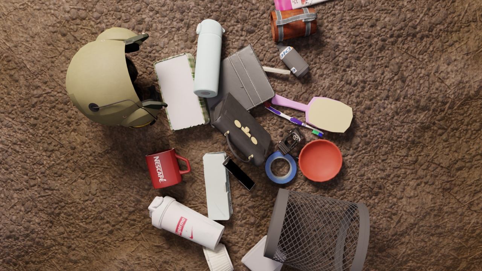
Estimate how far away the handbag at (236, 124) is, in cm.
89.0
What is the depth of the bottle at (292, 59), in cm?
95.2
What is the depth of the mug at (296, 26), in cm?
90.8
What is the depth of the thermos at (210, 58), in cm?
93.0
